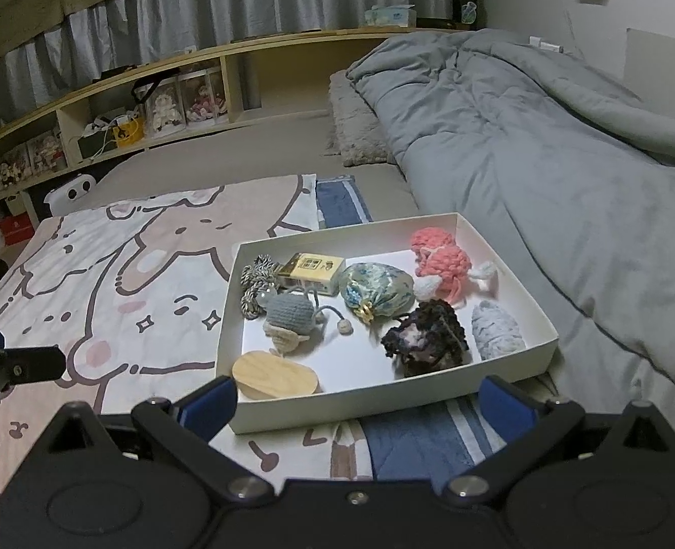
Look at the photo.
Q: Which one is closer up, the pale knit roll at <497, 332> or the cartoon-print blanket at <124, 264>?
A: pale knit roll
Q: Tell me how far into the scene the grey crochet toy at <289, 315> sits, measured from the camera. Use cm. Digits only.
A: 37.3
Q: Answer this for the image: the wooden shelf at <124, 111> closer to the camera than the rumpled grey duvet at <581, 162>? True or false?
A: False
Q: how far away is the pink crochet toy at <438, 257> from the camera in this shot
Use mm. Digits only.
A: 426
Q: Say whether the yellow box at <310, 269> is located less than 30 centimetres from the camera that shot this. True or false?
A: False
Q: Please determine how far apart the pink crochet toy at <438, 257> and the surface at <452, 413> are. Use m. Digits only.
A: 0.184
